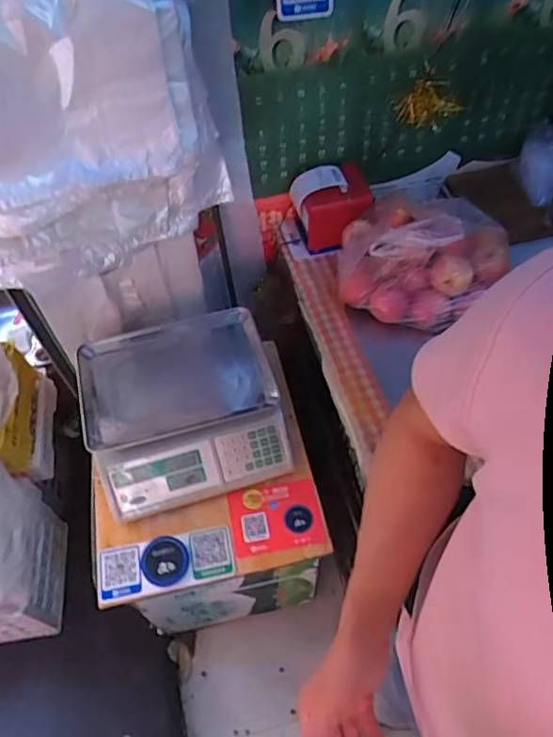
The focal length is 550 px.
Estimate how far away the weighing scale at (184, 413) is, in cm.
99.2
